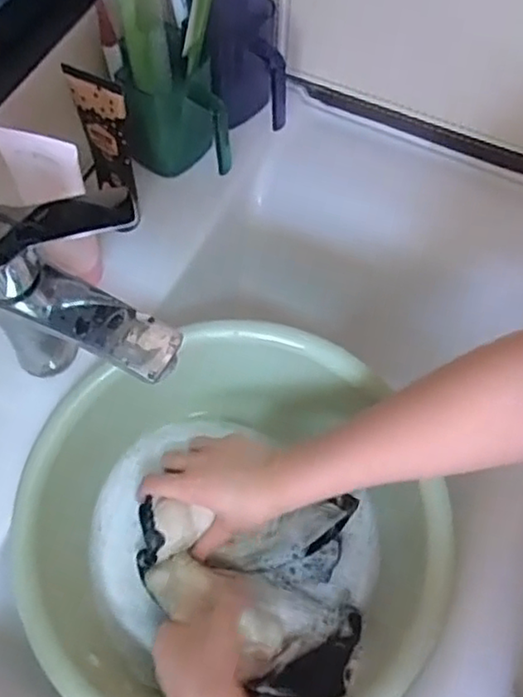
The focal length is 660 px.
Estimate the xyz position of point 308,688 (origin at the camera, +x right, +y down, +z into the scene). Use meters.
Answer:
(0.034, 0.247, 0.466)

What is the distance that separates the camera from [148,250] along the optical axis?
0.594m

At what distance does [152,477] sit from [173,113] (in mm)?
314

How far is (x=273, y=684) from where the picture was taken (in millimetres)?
469

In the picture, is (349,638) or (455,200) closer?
(349,638)

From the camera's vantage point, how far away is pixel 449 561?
489 mm

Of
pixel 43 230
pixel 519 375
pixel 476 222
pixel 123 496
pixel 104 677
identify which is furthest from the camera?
pixel 476 222

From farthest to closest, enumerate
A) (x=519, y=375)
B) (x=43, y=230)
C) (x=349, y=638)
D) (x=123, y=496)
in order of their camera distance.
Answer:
1. (x=123, y=496)
2. (x=349, y=638)
3. (x=43, y=230)
4. (x=519, y=375)

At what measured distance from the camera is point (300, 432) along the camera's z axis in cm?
60.1

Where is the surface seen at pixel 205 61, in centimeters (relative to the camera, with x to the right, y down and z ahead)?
(-4.6, -23.2, 55.5)

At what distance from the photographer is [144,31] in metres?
0.553

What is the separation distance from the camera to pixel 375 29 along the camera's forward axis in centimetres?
58.8

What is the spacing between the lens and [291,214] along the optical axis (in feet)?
2.179

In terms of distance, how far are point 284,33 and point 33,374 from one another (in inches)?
15.09

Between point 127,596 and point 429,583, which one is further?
point 127,596

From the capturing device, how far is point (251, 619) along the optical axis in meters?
0.500

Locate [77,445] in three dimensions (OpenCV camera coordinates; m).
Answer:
(-0.177, 0.094, 0.625)

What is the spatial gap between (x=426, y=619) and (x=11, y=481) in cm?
32.2

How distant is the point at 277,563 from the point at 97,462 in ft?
0.666

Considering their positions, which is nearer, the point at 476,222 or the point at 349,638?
the point at 349,638

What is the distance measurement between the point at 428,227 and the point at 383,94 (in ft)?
0.424

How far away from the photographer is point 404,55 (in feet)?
1.950

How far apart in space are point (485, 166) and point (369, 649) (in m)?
0.440
